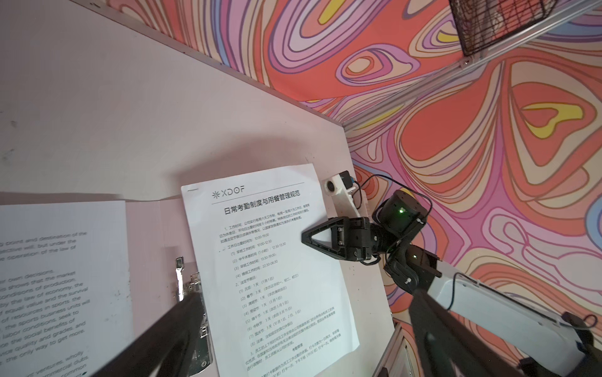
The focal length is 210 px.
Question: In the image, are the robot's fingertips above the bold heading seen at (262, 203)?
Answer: no

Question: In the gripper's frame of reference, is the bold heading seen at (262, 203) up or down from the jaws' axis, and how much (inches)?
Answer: down: 3.1

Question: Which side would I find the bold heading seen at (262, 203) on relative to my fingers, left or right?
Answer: left

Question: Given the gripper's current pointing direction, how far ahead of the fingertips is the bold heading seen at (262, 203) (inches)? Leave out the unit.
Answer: 8.3

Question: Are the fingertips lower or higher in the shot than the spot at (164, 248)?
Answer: lower

